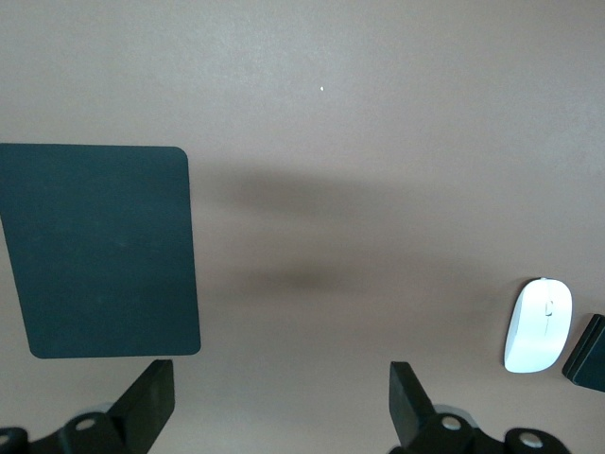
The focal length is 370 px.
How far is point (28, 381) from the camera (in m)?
0.37
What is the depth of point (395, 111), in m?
0.32
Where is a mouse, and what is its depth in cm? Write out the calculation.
Pixel: (541, 321)
Opposite edges: (510, 320), (567, 334)
Span in the image = sqrt((567 - 510)^2 + (334 - 320)^2) = 59 px
Real span ≈ 5.8 cm
Distance = focal length * real span / span in the image = 370 * 5.8 / 59 = 36.4 cm
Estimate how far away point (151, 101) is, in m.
0.30
